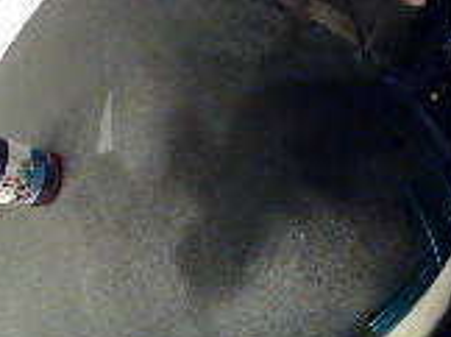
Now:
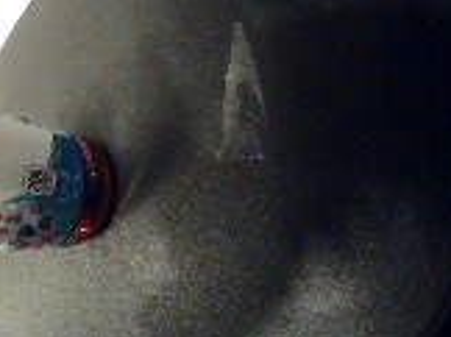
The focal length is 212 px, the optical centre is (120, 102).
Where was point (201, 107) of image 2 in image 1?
[95, 130]
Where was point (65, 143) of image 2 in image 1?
[38, 154]
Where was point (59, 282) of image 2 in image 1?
[38, 236]
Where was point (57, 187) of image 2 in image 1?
[33, 168]
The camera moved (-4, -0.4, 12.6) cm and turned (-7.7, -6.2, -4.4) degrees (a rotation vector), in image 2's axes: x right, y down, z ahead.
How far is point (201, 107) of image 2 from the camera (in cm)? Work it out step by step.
Match in image 1: (95, 130)
Lens distortion: small
Corrected for the turn = (95, 130) rotated by (7.7, 6.2, 4.4) degrees = (117, 100)
Shift in x = 117 - 201 = -84 px
Pixels from centre = 117 - 120 = -3 px
Depth = (focal length * move right - pixels from centre * move ahead) / shift = (212 * (-4) - (-3) * 12.6) / (-84) = (-848 - (-37.8)) / (-84) = -810.2 / (-84) = 9.6 cm
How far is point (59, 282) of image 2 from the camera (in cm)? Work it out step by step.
Match in image 1: (38, 236)
Lens distortion: too large to triangulate
Estimated depth: about 11.2 cm
